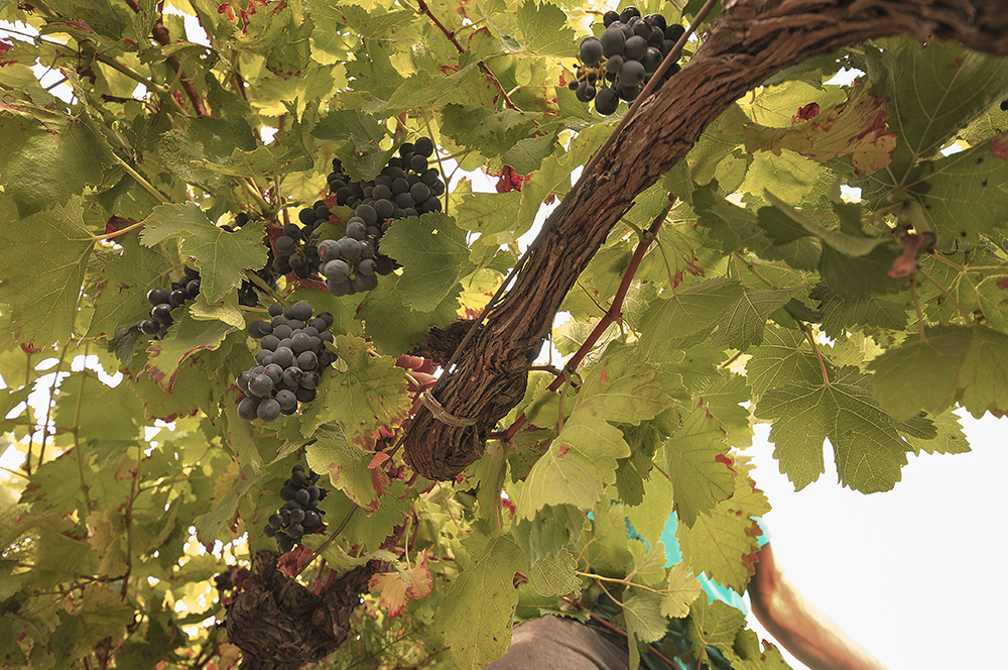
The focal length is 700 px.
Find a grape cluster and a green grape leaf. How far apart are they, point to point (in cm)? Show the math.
Grape cluster: pixel (376, 216), depth ≈ 63.8 cm
Green grape leaf: pixel (593, 434), depth ≈ 51.5 cm
Gap across the image ≈ 25.7 cm
Depth gap = 63.8 - 51.5 = 12.3 cm
Straight-line distance = √(gap across the image² + depth gap²) = √(25.7² + 12.3²) = 28.5 cm
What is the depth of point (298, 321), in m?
0.645
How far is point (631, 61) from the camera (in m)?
0.505
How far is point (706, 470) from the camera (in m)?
0.598
